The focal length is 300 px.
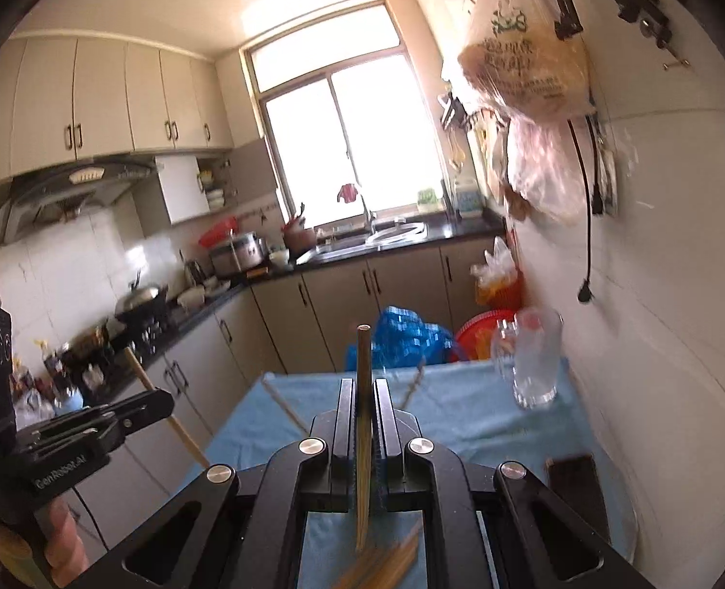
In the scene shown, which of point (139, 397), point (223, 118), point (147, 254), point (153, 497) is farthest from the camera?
point (223, 118)

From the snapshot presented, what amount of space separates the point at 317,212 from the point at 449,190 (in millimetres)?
952

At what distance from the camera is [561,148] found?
1.470 ft

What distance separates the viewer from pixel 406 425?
0.300 ft

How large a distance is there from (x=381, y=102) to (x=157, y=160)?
57.80 inches

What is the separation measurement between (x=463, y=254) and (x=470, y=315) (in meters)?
0.33

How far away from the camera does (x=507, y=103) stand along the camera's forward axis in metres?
0.38

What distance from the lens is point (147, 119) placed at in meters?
1.09

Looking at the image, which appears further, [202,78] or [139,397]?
[202,78]

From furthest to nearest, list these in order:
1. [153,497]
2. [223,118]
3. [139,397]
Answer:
1. [223,118]
2. [153,497]
3. [139,397]

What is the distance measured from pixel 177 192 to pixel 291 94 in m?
1.10

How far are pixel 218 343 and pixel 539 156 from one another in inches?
58.44

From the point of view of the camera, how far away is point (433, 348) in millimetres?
786

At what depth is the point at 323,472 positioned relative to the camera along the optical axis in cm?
7.0

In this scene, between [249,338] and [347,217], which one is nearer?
[249,338]

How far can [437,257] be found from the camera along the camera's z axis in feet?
4.60

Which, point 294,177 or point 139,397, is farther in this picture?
point 294,177

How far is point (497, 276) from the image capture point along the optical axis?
1.12 m

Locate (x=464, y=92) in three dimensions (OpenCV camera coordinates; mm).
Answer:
(194, -387, 444)

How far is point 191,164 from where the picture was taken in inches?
61.71

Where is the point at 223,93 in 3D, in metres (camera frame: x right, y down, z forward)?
(-1.062, -1.588, 1.735)

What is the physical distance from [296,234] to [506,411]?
1.69 m

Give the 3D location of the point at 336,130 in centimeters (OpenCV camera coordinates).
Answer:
(-17.7, -115.3, 185.2)
